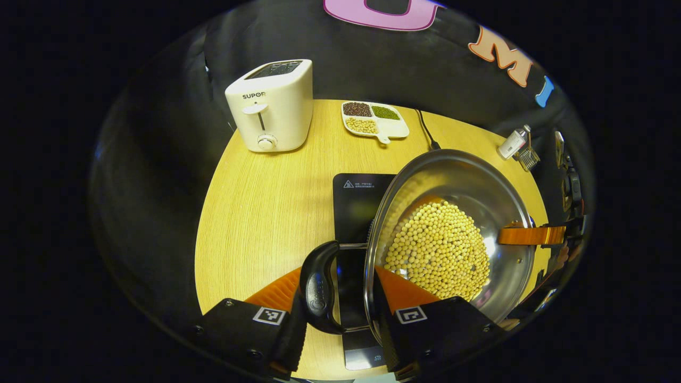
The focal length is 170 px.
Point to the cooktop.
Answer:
[356, 213]

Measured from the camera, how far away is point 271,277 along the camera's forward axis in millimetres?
200

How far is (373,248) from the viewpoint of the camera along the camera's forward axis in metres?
0.113

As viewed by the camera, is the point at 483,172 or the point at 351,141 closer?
the point at 483,172

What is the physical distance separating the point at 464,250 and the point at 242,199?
13.88 inches

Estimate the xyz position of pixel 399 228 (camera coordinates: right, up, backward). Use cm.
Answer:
(6.9, -4.4, -18.7)

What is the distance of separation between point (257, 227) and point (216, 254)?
92 millimetres

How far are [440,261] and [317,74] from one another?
1.550ft

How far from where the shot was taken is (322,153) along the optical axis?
1.037 feet

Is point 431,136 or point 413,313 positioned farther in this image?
point 431,136

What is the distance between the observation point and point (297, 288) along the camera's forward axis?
10.1 cm

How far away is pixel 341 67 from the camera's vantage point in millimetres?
281

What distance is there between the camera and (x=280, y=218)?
24.4cm

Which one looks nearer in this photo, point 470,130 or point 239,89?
point 239,89

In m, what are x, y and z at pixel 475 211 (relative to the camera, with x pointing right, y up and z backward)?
(0.206, -0.028, -0.198)

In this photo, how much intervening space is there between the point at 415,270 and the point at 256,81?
0.363 meters

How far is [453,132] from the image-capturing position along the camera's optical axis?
0.407 m

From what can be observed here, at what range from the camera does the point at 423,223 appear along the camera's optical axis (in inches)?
7.52
